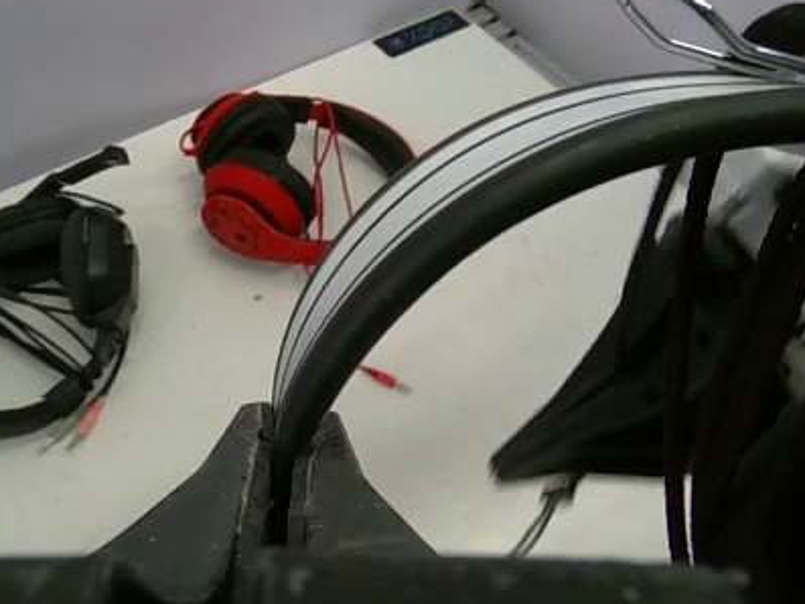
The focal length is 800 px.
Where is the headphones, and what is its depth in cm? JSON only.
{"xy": [57, 244], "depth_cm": 57.3}
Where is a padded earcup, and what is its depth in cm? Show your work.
Location: (260, 126)
Endpoints: (202, 137), (292, 120)
Apparent size = sqrt((292 - 202)^2 + (137 - 120)^2) = 92 px
Physical size: about 7.5 cm
Depth = focal length * physical size / apparent size = 800 * 7.5 / 92 = 65.2 cm
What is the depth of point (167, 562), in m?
0.08
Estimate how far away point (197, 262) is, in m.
0.65
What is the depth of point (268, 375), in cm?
59.1
